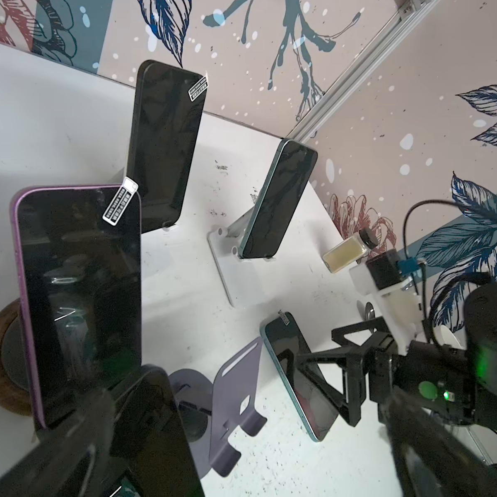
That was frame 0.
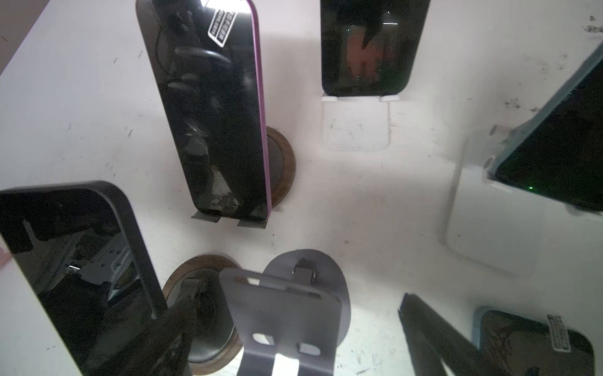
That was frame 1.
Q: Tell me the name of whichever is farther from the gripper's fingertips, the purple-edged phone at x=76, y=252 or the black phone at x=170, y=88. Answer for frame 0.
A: The black phone.
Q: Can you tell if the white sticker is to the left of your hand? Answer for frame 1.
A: Yes.
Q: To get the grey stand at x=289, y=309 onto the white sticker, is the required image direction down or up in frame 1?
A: Up.
